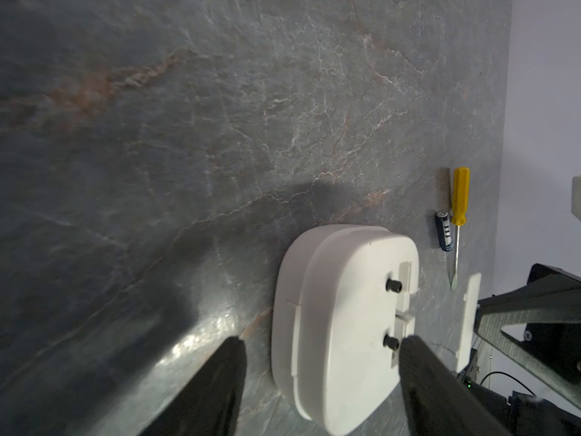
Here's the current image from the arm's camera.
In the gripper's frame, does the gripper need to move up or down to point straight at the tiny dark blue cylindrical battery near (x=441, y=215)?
It's down in the gripper's frame.
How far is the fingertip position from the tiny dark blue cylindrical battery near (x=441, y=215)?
roughly 23.5cm
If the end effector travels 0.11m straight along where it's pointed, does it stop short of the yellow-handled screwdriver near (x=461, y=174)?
yes
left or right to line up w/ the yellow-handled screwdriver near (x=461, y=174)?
Hmm, right.
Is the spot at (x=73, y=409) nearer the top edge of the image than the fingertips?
No.
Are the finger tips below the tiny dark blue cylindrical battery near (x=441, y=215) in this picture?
Yes.
